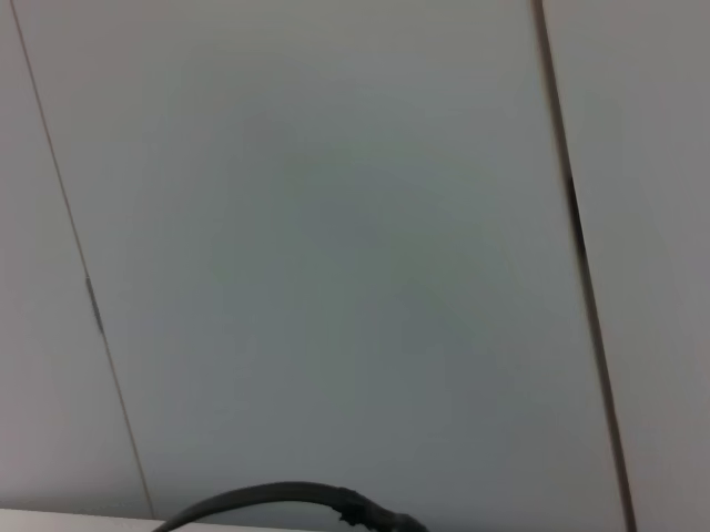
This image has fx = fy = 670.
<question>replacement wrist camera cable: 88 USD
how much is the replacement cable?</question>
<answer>88 USD</answer>
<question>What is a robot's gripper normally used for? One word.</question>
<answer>Grasping</answer>
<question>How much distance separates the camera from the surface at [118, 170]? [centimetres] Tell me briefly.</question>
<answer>52.1 cm, roughly.</answer>
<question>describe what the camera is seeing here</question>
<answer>Plain pale grey panels separated by two slanted seams, with a dark curved cable-like thing poking in at the bottom edge.</answer>
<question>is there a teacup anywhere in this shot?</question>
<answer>No, there's no teacup in view.</answer>
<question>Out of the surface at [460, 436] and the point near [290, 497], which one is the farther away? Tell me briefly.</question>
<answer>the point near [290, 497]</answer>
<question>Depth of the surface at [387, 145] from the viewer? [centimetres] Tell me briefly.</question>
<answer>Depth: 40.9 cm.</answer>
